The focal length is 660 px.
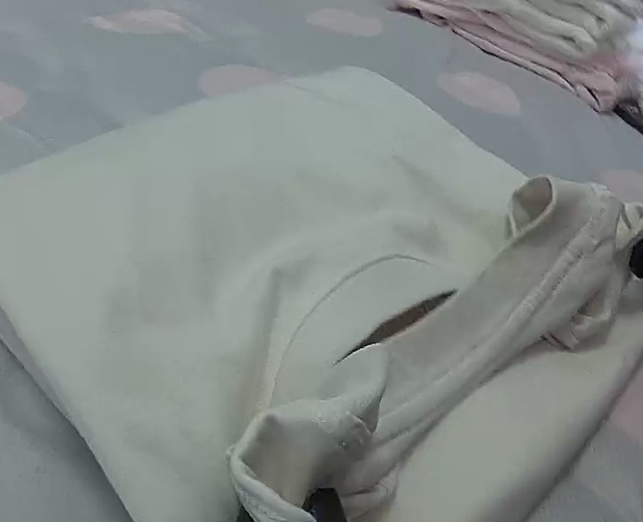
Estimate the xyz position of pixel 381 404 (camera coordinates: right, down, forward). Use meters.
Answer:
(0.018, 0.042, 0.188)

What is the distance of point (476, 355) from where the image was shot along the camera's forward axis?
22.0cm

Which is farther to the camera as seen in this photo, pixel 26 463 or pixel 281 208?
pixel 281 208

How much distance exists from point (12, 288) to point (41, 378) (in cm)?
3.3

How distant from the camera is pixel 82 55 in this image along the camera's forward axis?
433mm

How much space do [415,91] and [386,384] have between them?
323 millimetres

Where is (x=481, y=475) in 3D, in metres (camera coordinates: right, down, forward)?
(0.051, 0.066, 0.194)

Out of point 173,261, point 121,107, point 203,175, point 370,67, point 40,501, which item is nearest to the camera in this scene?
point 40,501

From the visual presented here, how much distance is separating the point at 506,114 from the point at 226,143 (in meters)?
0.278

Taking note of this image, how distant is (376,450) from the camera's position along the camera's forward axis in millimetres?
180

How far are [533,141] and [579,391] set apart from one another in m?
0.249

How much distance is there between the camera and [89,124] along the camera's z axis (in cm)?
35.7

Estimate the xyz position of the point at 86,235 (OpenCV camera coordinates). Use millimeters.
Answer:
(-78, -10, 210)

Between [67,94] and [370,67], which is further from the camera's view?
[370,67]

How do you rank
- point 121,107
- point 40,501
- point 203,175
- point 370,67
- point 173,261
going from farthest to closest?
point 370,67 → point 121,107 → point 203,175 → point 173,261 → point 40,501

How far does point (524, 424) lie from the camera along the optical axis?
21.5 centimetres

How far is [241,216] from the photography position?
23.8cm

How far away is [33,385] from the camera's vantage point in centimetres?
21.5

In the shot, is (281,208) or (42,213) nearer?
(42,213)

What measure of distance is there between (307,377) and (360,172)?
11.2 cm

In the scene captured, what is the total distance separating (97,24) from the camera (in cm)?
48.4

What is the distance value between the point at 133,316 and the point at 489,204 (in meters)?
0.163

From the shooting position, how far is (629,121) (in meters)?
0.526
